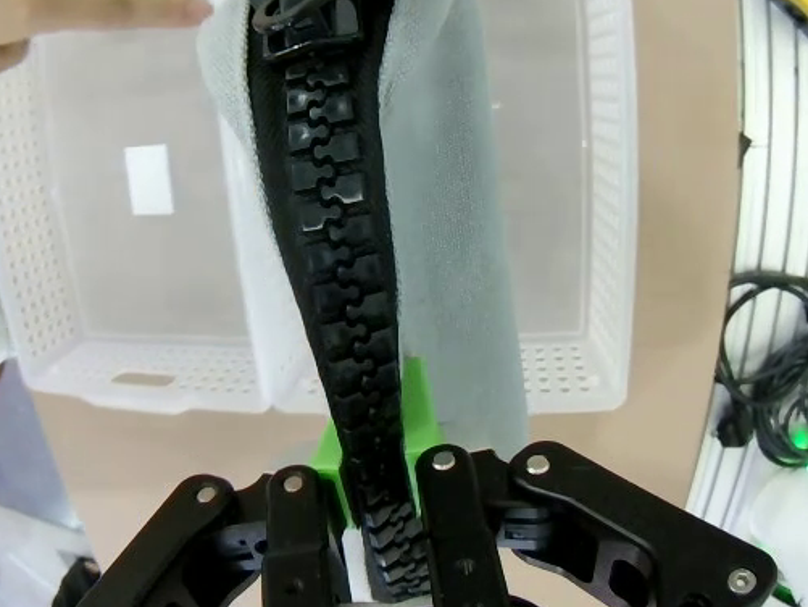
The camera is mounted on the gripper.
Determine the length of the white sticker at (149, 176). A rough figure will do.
Approximately 0.05 m.
